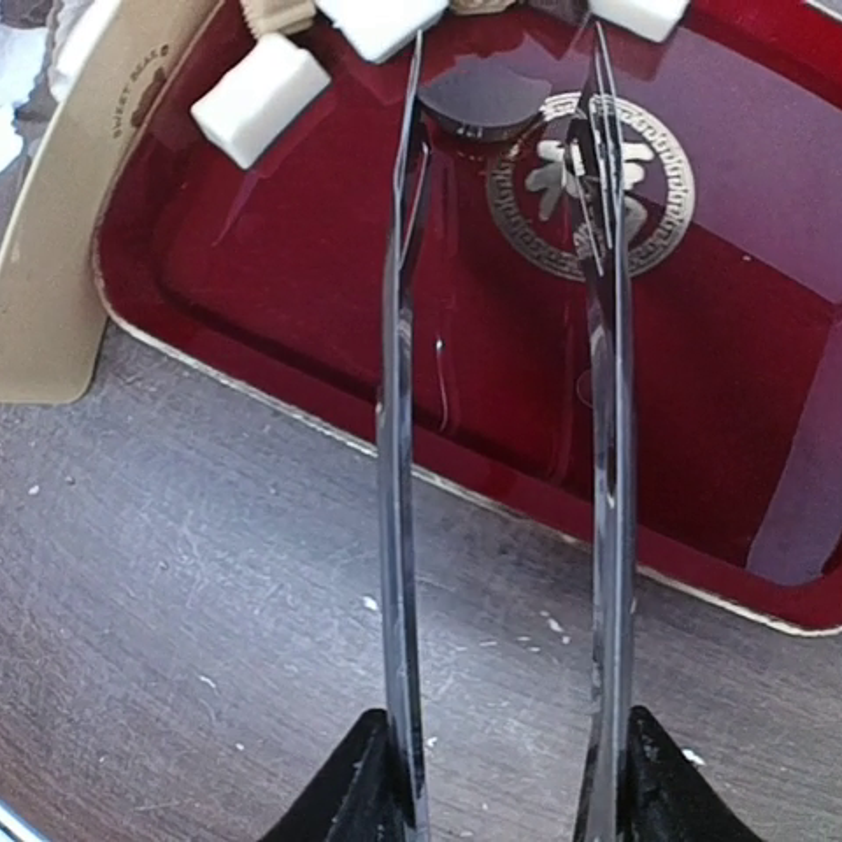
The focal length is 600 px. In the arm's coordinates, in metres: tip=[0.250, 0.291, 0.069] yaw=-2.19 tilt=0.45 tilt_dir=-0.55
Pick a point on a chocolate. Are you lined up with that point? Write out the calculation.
Chocolate: at (264, 100)
Where the gripper would land: (513, 631)
Error right in the picture: about -0.062 m
Error up in the picture: about 0.142 m
Picture right, in the arm's axes = (cos(yaw), sin(yaw)) = (cos(-2.19), sin(-2.19)) = (-0.580, -0.814)
Picture up, in the arm's axes = (-sin(yaw), cos(yaw)) = (0.814, -0.580)
Move = error right * picture right + error up * picture up = -0.062 * (-0.580, -0.814) + 0.142 * (0.814, -0.580) = (0.152, -0.032) m
Target = tip + move = (0.250, 0.291) + (0.152, -0.032) = (0.402, 0.259) m
Distance to move = sqrt(0.152^2 + (-0.032)^2) = 0.155 m
Lined up (within 0.02 m)? 0.155 >= 0.02, so no
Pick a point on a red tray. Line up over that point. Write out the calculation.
Red tray: at (769, 351)
Where the gripper would land: (513, 631)
Error right in the picture: about 0.070 m
Error up in the picture: about 0.072 m
Picture right, in the arm's axes = (cos(yaw), sin(yaw)) = (cos(-2.19), sin(-2.19)) = (-0.580, -0.814)
Picture up, in the arm's axes = (-sin(yaw), cos(yaw)) = (0.814, -0.580)
Move = error right * picture right + error up * picture up = 0.070 * (-0.580, -0.814) + 0.072 * (0.814, -0.580) = (0.018, -0.099) m
Target = tip + move = (0.250, 0.291) + (0.018, -0.099) = (0.268, 0.192) m
Distance to move = sqrt(0.018^2 + (-0.099)^2) = 0.101 m
Lined up already (within 0.02 m)? 0.101 >= 0.02, so no
